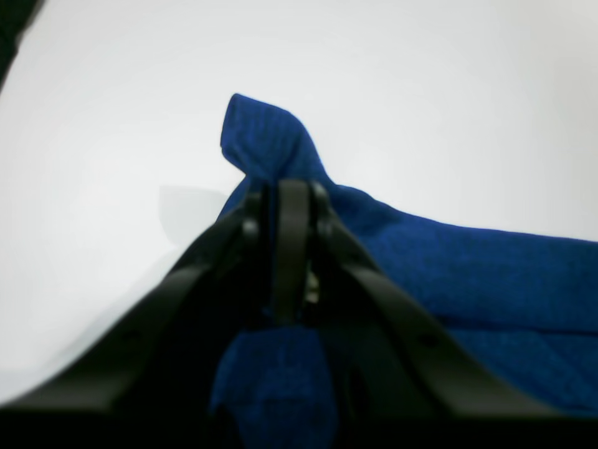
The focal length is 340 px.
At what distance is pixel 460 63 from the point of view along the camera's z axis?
23.8cm

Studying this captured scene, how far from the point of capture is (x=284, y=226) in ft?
0.323

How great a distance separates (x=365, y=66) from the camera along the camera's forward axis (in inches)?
8.48

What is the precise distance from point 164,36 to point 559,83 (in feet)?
0.916

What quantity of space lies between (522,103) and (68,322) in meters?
0.302

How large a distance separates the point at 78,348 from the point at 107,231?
0.052m

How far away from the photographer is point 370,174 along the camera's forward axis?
0.196 meters

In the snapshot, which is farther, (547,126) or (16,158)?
(547,126)

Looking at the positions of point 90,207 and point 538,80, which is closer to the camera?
point 90,207

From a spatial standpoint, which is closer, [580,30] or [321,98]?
[321,98]

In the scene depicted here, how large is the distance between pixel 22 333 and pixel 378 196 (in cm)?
18.0

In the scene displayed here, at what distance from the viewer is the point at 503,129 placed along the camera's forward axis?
232mm

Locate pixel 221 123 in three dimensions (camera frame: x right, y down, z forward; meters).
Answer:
(-0.042, -0.054, 0.180)

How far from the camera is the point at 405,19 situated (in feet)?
0.772

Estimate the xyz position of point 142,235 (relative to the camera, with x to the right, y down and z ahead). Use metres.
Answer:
(-0.074, 0.005, 0.155)

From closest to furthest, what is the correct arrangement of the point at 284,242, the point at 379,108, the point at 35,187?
the point at 284,242, the point at 35,187, the point at 379,108

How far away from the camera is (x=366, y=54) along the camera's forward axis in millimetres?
218

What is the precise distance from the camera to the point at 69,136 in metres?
0.157

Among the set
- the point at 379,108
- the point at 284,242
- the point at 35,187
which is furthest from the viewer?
the point at 379,108

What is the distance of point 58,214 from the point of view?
0.484 ft

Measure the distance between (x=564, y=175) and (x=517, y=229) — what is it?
2.43 inches

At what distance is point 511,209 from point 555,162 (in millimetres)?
57

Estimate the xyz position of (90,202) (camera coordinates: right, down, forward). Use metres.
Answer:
(-0.097, -0.010, 0.152)
